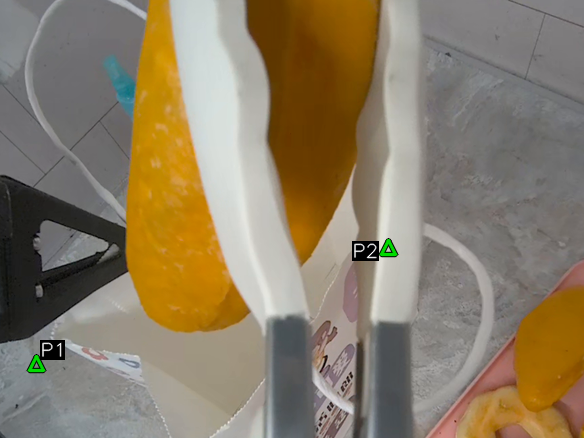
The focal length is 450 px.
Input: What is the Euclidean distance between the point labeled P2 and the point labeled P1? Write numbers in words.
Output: Sixty centimetres.
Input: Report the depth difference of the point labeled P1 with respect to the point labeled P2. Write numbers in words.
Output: Forty-eight centimetres.
